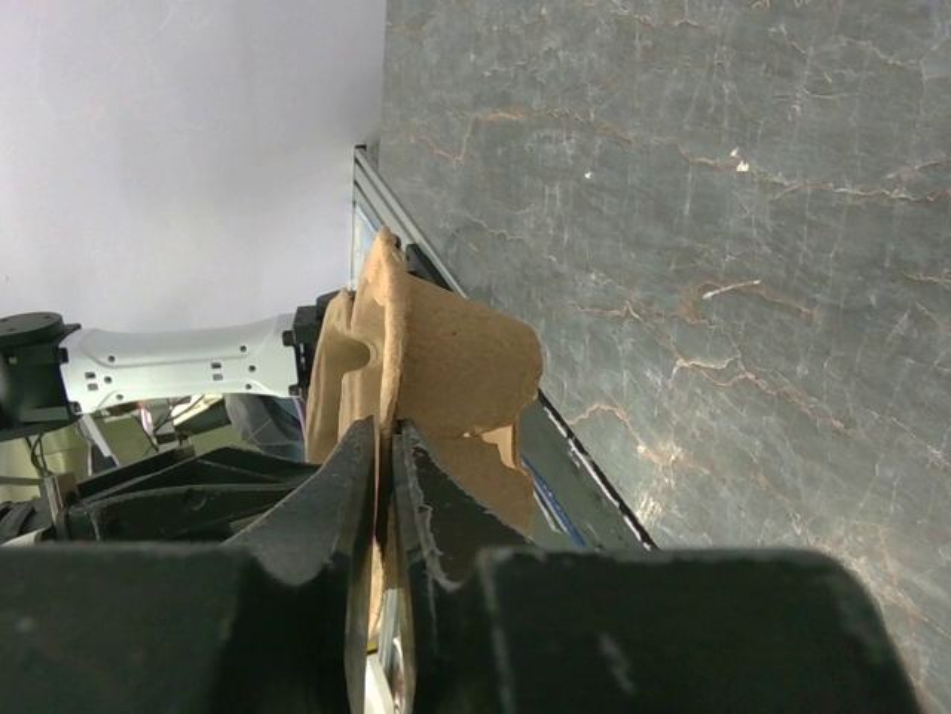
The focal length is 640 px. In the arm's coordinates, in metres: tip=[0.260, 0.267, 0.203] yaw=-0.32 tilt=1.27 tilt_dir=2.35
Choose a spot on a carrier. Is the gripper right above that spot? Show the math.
Carrier: at (437, 359)
Spot straight below the gripper: (948, 324)
Offset right in the image ≈ -0.012 m
Offset up in the image ≈ 0.010 m (measured in the arm's xy plane; from this camera angle, the point appears below the landing spot)
Image right, in the arm's axes = (cos(yaw), sin(yaw)) = (cos(-0.32), sin(-0.32)) = (0.949, -0.315)
Image up, in the arm's axes = (-sin(yaw), cos(yaw)) = (0.315, 0.949)
Move = offset right * image right + offset up * image up = -0.012 * (0.949, -0.315) + 0.010 * (0.315, 0.949) = (-0.008, 0.013) m
New position = tip + move = (0.260, 0.267) + (-0.008, 0.013) = (0.252, 0.280) m
Distance to move = sqrt((-0.008)^2 + 0.013^2) = 0.015 m
Lined up (within 0.02 m)? 0.015 < 0.02, so yes
